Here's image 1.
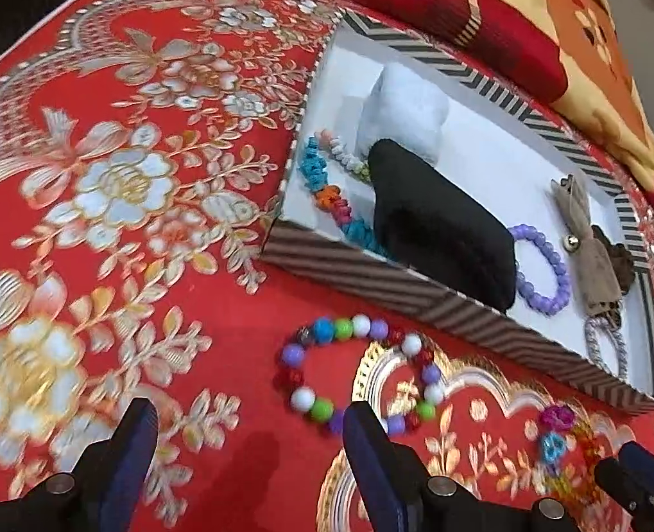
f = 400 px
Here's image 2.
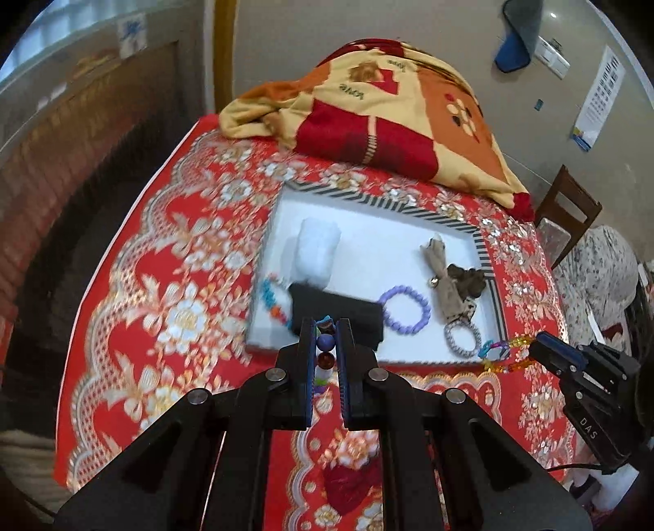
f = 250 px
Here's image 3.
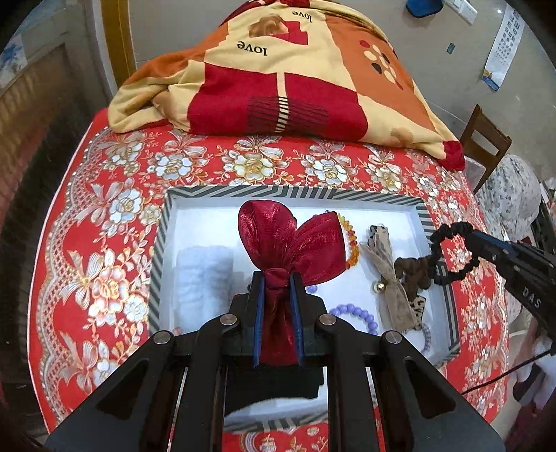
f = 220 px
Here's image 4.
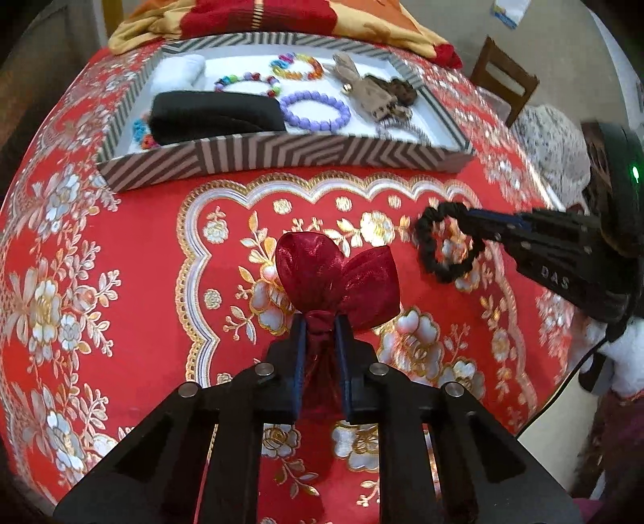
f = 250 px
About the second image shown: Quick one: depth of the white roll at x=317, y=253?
~268mm
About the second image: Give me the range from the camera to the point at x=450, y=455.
~47mm
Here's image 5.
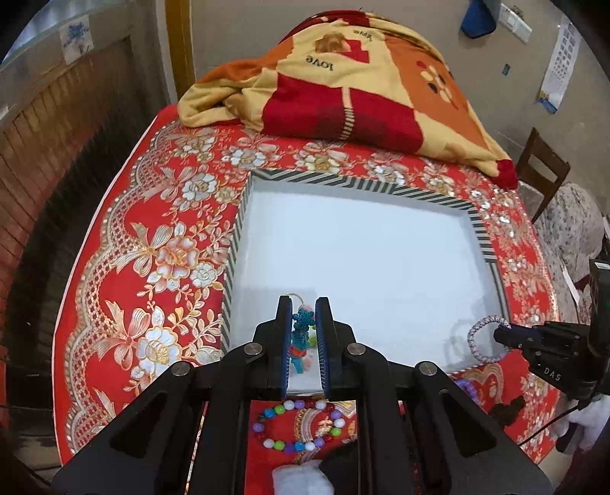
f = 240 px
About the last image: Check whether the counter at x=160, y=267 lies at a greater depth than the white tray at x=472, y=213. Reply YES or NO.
NO
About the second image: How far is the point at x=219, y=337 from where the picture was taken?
~246mm
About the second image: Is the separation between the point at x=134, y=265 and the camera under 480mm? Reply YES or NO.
YES
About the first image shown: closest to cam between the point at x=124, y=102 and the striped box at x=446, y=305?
the striped box at x=446, y=305
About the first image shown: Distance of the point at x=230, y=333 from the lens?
~161mm
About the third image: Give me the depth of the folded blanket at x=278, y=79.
~290mm
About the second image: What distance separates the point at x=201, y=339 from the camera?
~240mm
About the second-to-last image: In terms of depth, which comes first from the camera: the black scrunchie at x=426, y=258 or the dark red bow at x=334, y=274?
the dark red bow
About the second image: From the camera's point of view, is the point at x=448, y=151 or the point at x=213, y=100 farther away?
the point at x=213, y=100
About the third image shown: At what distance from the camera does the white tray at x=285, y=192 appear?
~229mm
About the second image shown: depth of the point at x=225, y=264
~291mm
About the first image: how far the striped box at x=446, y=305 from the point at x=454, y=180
~118mm
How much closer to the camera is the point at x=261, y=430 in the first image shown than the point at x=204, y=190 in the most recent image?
131mm
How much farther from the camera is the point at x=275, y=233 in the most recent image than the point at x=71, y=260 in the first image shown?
106mm
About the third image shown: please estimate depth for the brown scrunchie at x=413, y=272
~222mm
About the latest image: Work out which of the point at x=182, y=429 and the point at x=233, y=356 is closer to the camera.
the point at x=182, y=429
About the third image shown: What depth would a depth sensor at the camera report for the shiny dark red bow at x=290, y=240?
~127mm
